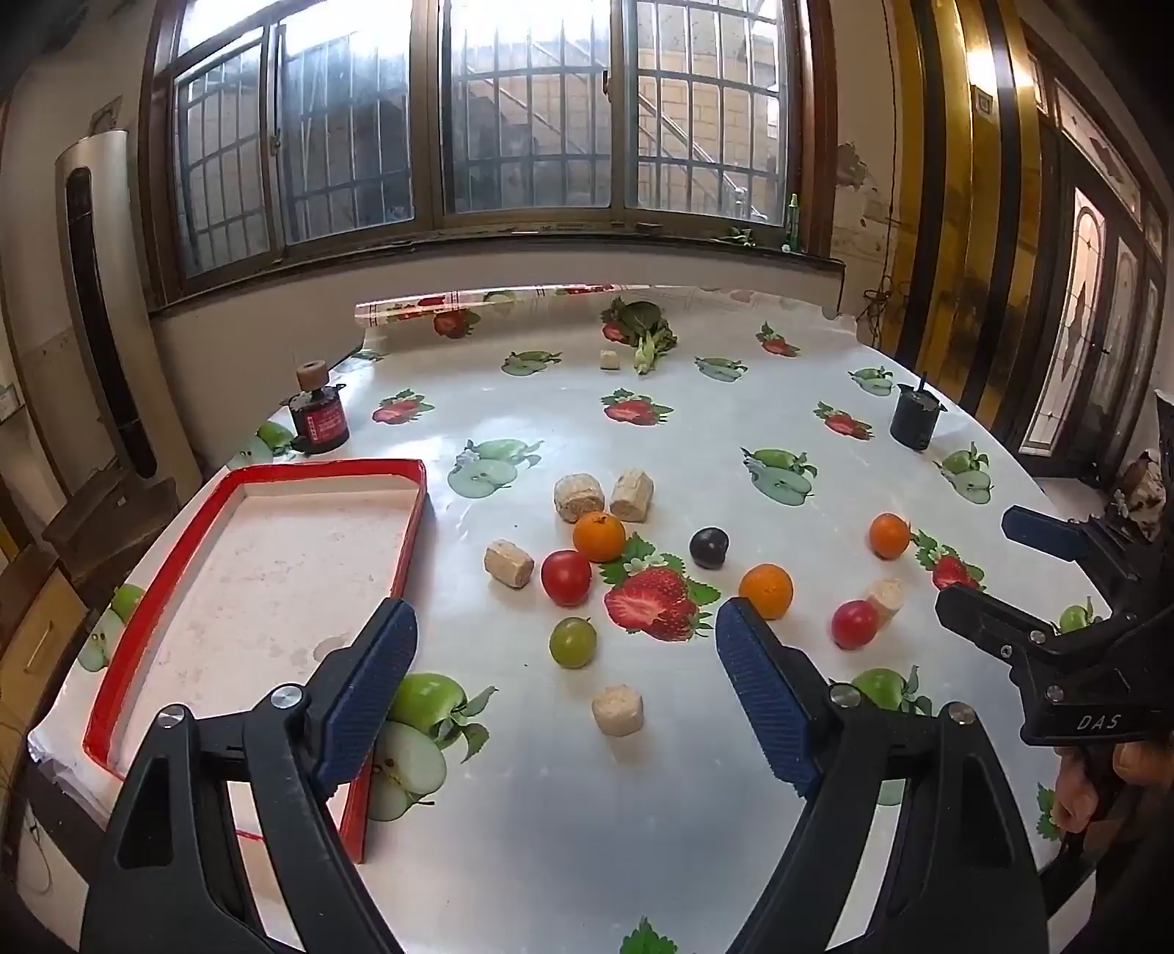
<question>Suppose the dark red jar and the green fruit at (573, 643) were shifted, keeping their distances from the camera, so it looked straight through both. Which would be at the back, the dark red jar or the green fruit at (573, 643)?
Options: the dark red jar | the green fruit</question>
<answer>the dark red jar</answer>
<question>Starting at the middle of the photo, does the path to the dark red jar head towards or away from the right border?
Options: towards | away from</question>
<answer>away from</answer>
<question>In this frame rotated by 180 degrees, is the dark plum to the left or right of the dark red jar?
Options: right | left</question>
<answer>left</answer>
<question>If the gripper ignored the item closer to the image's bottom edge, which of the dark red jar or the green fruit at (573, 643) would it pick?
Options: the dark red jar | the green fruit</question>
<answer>the dark red jar</answer>
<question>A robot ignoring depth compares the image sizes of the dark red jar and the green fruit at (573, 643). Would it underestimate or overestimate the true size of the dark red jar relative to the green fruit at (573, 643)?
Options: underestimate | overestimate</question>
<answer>underestimate</answer>
